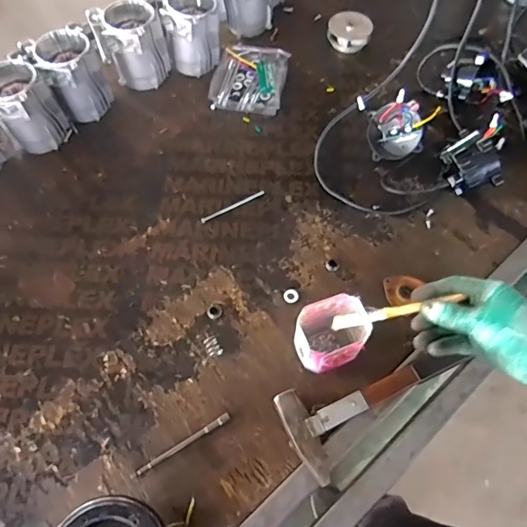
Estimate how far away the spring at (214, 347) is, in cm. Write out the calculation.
Edge pixels: (206, 337), (218, 356)
Real span ≈ 3.4 cm
Span in the image = sqrt((218 - 206)^2 + (356 - 337)^2) = 22 px
Focal length ≈ 440 px
Depth = focal length * real span / span in the image = 440 * 3.4 / 22 = 68.0 cm
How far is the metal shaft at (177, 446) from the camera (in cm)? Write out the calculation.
Edge pixels: (136, 475), (230, 415)
Real span ≈ 15.4 cm
Span in the image = sqrt((230 - 136)^2 + (475 - 415)^2) = 112 px
Depth = focal length * real span / span in the image = 440 * 15.4 / 112 = 60.5 cm
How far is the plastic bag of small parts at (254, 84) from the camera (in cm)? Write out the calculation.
Edge pixels: (212, 75), (284, 86)
Real span ≈ 15.4 cm
Span in the image = sqrt((284 - 212)^2 + (86 - 75)^2) = 73 px
Depth = focal length * real span / span in the image = 440 * 15.4 / 73 = 92.8 cm
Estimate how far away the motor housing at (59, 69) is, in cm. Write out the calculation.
Edge pixels: (47, 32), (99, 121)
Real span ≈ 19.8 cm
Span in the image = sqrt((99 - 47)^2 + (121 - 32)^2) = 103 px
Depth = focal length * real span / span in the image = 440 * 19.8 / 103 = 84.6 cm
